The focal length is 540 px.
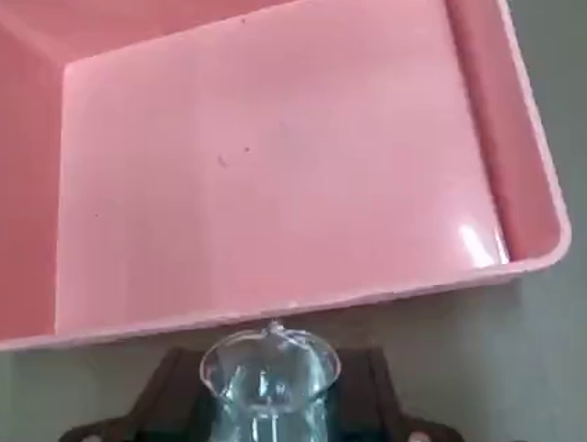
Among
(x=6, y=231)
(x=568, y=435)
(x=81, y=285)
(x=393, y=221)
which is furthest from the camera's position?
(x=81, y=285)

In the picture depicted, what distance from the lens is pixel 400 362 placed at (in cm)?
30.7

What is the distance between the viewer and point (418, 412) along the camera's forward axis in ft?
0.98

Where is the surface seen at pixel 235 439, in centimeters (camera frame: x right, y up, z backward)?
(-1.4, -5.1, -12.8)

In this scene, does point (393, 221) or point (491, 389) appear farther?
point (393, 221)

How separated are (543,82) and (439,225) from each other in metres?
0.11

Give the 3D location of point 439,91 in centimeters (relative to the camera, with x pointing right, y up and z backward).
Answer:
(9.4, 8.4, -33.9)

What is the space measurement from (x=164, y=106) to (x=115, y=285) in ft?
0.44

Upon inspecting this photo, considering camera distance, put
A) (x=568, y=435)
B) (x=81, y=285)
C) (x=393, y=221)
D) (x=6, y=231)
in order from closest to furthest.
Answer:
(x=568, y=435)
(x=393, y=221)
(x=6, y=231)
(x=81, y=285)

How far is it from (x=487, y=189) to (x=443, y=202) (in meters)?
0.03

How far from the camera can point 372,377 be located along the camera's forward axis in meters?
0.13

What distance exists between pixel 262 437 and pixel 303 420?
10 mm

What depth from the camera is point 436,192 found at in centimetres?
32.4

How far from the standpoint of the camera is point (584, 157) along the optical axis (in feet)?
1.00

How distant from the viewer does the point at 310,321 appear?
326 millimetres

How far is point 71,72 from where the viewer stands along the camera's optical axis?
0.43 meters

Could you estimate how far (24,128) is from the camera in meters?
0.38

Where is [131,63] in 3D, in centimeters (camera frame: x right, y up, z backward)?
(-12.5, 12.2, -41.3)

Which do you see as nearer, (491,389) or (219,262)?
(491,389)

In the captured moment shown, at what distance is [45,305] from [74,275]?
2.6 cm

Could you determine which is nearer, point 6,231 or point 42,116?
point 6,231

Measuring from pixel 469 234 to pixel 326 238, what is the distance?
0.281ft

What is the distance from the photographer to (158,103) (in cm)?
39.6
